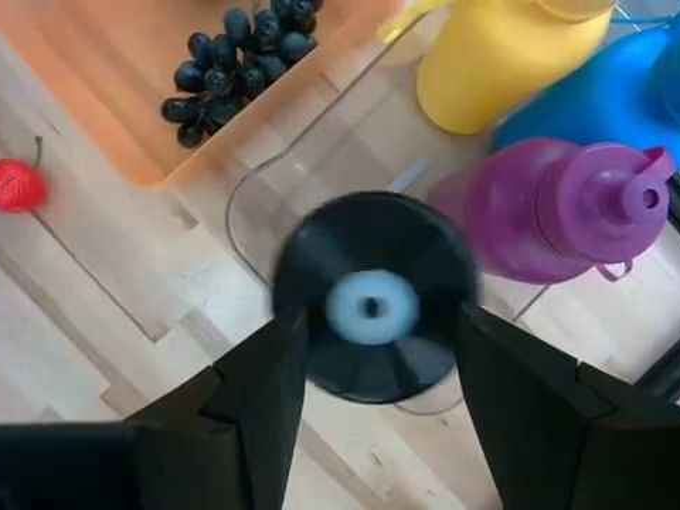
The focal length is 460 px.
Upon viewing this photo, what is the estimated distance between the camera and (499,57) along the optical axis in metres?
0.224

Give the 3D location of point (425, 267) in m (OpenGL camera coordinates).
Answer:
(0.021, -0.003, -0.114)

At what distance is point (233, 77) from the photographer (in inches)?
11.68

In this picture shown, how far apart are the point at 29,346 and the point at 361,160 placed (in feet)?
0.938

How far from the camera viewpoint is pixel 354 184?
35.2 cm

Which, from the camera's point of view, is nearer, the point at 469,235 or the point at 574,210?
the point at 574,210

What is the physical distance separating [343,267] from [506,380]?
1.87 inches

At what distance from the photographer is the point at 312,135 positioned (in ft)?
1.151

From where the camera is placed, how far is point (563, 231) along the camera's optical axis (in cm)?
17.4

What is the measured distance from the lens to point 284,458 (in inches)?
3.27

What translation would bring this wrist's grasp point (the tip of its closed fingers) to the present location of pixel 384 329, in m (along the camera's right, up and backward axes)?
(-0.001, 0.000, -0.002)

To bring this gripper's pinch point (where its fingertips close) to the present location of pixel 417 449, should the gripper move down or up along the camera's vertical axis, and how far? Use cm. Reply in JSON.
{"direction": "down", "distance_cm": 13.3}

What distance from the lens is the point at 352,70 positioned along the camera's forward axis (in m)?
0.351

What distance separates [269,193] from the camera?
350 millimetres

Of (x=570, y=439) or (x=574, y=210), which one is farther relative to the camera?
(x=574, y=210)

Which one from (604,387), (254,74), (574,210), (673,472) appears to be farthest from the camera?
(254,74)

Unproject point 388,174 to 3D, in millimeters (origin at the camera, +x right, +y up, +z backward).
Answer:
(38, 61, -353)

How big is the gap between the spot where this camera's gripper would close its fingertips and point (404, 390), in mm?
17

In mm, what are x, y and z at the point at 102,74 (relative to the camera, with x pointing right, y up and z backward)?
(-177, 135, -344)

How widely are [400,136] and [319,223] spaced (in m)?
0.255

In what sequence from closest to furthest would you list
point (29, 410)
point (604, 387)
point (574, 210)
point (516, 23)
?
point (604, 387) < point (574, 210) < point (516, 23) < point (29, 410)

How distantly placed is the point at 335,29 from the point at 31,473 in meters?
0.367

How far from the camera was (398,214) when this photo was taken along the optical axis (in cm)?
11.6

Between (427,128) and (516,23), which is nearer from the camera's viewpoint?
(516,23)

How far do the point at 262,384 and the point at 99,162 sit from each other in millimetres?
337

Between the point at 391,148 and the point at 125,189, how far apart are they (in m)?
0.203

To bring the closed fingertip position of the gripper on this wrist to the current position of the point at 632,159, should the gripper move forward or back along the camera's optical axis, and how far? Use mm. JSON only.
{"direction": "forward", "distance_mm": 61}
